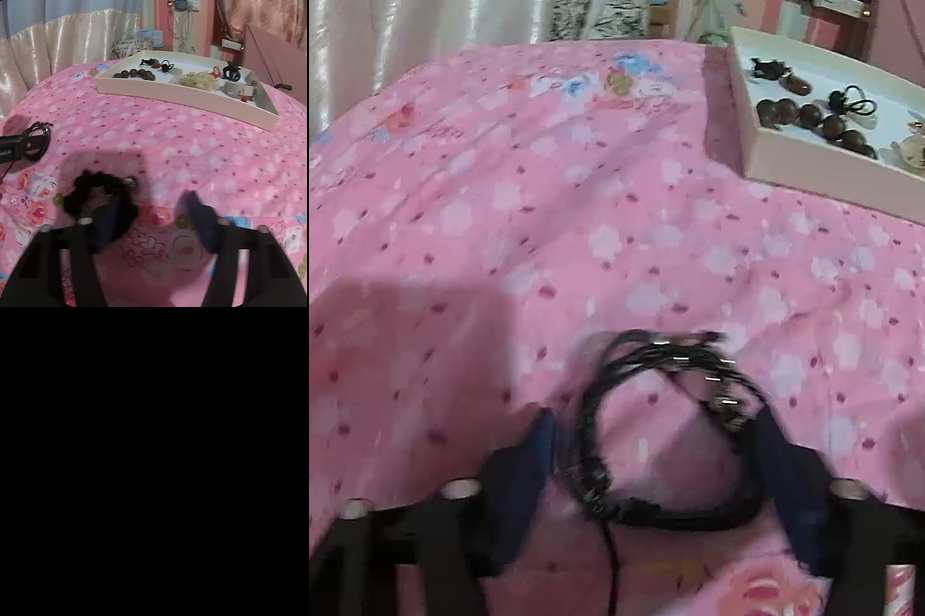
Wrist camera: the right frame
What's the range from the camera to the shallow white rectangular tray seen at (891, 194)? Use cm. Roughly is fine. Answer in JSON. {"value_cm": 18}
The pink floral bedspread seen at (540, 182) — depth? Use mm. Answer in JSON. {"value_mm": 185}
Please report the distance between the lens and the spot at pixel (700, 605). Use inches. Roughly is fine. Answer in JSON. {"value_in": 4}
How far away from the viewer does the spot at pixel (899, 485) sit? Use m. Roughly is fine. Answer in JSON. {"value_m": 0.11}
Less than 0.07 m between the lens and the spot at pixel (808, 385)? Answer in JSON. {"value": false}
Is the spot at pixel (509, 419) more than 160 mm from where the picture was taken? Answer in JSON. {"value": false}
